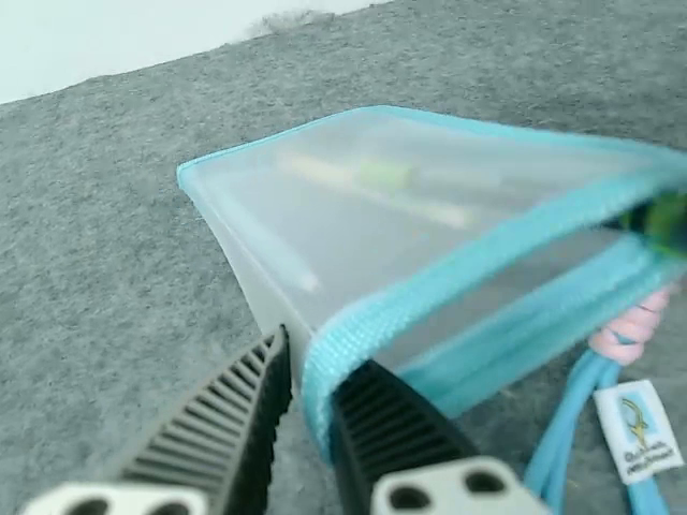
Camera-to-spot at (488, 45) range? The spot at (488, 45) sits about 33.9 centimetres away.
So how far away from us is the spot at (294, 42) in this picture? 38.1 centimetres.
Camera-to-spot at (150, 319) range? Estimated at 23.2 centimetres.
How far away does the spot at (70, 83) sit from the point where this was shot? I'd estimate 38.6 centimetres.
